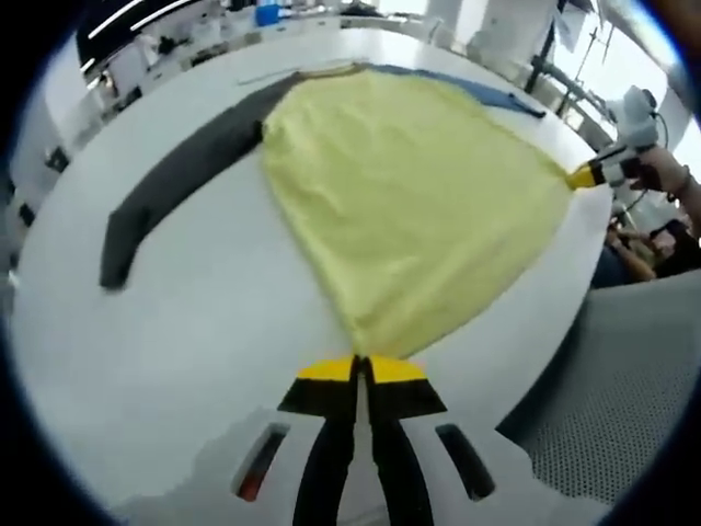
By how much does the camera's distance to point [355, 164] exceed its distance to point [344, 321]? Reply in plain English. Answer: The extra depth of point [355, 164] over point [344, 321] is 0.057 m.
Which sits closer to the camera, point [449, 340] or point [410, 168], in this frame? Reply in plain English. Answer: Looking at point [449, 340] and point [410, 168], what sits nearer the lens is point [449, 340].
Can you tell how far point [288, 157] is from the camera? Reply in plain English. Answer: Point [288, 157] has a depth from the camera of 0.189 m.
